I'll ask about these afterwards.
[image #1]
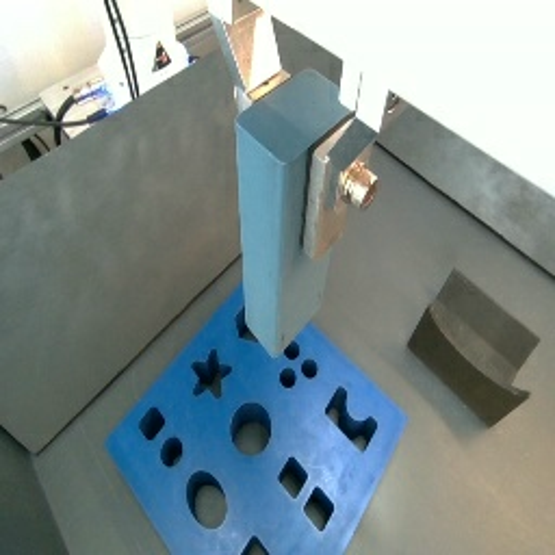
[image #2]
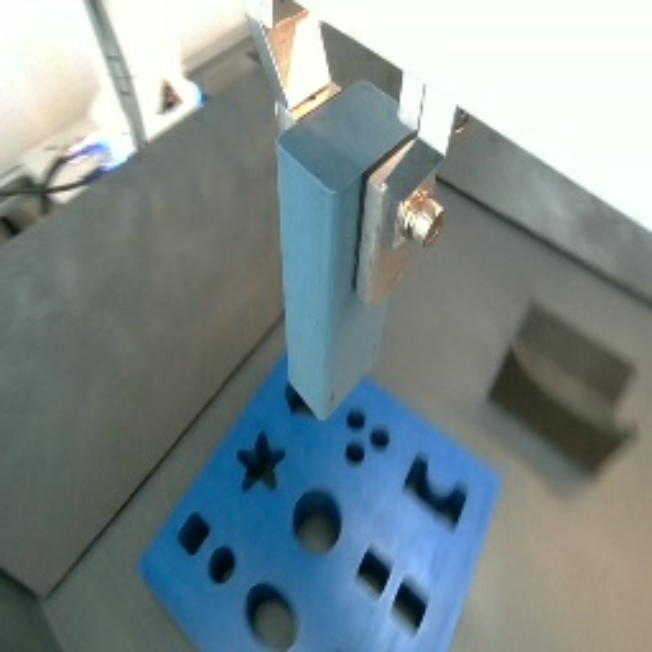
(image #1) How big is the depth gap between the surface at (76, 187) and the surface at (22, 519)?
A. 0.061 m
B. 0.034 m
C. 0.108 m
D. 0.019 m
A.
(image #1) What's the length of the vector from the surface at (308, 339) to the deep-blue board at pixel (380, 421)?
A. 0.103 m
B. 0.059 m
A.
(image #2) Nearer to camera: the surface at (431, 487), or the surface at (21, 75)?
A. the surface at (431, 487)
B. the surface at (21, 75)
A.
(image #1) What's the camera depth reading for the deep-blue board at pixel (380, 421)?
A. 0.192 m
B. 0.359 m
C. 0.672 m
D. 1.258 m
B.
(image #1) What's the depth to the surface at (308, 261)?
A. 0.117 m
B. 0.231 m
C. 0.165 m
C.
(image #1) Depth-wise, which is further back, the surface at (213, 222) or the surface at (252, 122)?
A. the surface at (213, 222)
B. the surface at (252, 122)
A.
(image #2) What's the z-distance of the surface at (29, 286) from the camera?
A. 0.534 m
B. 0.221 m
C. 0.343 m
C.
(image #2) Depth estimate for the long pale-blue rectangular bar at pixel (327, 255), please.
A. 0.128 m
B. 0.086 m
A.
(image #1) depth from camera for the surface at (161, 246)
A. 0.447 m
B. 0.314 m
A.
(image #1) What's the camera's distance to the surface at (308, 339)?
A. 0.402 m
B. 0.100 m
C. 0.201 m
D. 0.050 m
A.
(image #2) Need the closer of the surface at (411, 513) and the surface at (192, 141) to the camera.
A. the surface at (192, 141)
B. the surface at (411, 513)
B.
